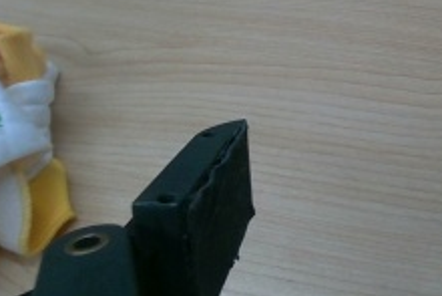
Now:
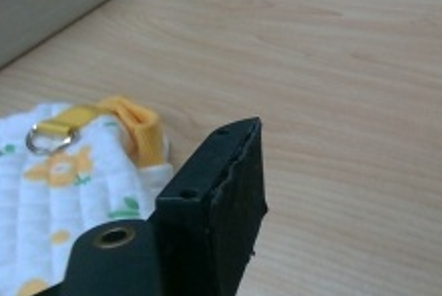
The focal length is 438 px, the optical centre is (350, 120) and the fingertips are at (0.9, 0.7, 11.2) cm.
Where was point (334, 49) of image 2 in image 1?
out of view
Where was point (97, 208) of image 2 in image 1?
out of view
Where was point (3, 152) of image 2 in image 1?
out of view
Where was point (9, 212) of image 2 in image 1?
out of view
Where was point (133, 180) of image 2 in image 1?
out of view
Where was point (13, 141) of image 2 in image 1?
out of view
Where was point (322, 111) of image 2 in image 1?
[231, 23]
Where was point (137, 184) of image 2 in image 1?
out of view
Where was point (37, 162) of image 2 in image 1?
out of view
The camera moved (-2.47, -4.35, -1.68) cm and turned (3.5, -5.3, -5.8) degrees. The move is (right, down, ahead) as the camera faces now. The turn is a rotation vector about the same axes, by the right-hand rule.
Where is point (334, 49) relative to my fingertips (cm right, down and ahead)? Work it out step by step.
Match in image 1: out of view, so can't triangulate
Depth ≈ 34.8 cm
Right of the camera = (x - centre x) · depth / focal length = (334 - 350) · 34.8 / 438 = -1.3 cm
Down from the camera = (y - centre y) · depth / focal length = (49 - 120) · 34.8 / 438 = -5.6 cm
From the fingertips = (right, down, depth) - fingertips = (-1.3, -5.6, 34.8) - (0.9, 0.7, 11.2) = (-2.2, -6.3, 23.6) cm
Would the fingertips close on that exact spot? no
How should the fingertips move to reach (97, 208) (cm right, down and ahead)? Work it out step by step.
Match in image 1: out of view, so can't triangulate
Depth ≈ 19.4 cm
Right of the camera = (x - centre x) · depth / focal length = (97 - 350) · 19.4 / 438 = -11.2 cm
Down from the camera = (y - centre y) · depth / focal length = (208 - 120) · 19.4 / 438 = 3.9 cm
From the fingertips = (right, down, depth) - fingertips = (-11.2, 3.9, 19.4) - (0.9, 0.7, 11.2) = (-12.1, 3.2, 8.2) cm
Would the fingertips close on that exact spot? no
